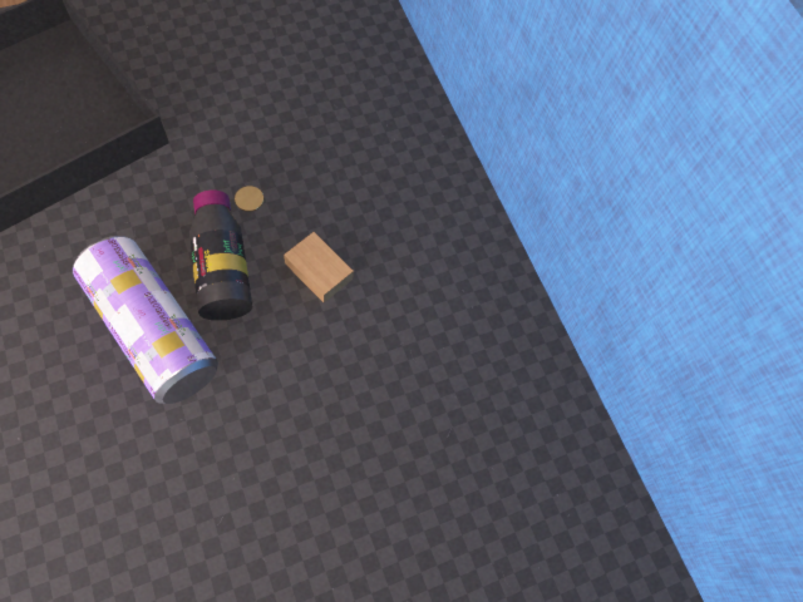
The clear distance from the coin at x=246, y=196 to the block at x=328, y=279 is 0.057 metres.
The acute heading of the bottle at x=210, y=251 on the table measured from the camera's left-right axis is 78°.
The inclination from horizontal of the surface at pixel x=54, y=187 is 90°.
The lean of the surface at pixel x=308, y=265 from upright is 90°.
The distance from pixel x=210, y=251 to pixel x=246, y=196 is 0.089 metres.
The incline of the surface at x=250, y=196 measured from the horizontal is 0°.
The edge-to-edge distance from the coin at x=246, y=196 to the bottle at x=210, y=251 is 0.013 metres.
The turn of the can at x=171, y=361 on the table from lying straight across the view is 53°.
